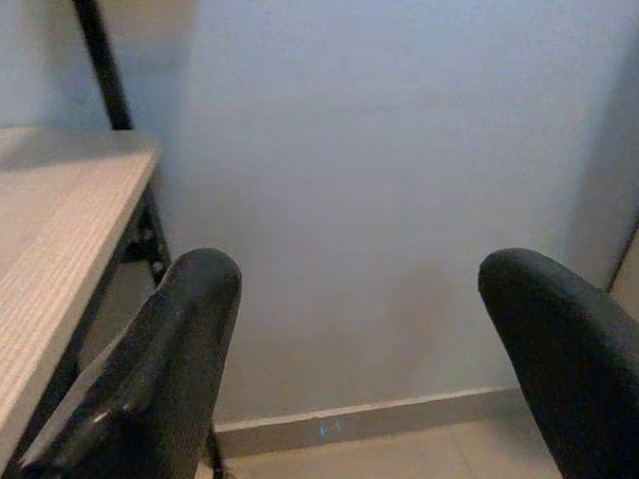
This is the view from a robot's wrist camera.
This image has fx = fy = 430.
**Is the distance from the camera to the spot at pixel column 349, row 428 greater than the distance to the spot at pixel column 589, row 106? Answer yes or no.**
yes

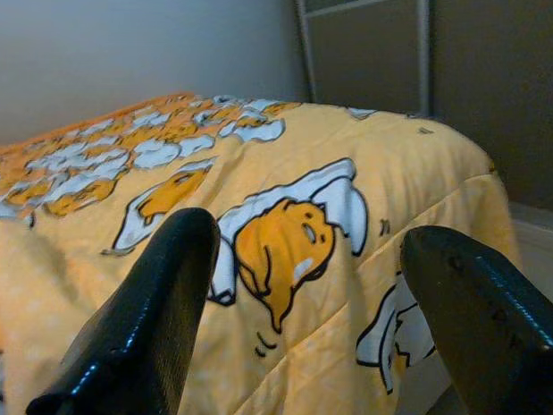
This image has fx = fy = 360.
**Is the distance from the camera to the spot at pixel column 19, row 240 greater than the distance to the spot at pixel column 46, row 303? Answer yes or no.**
yes

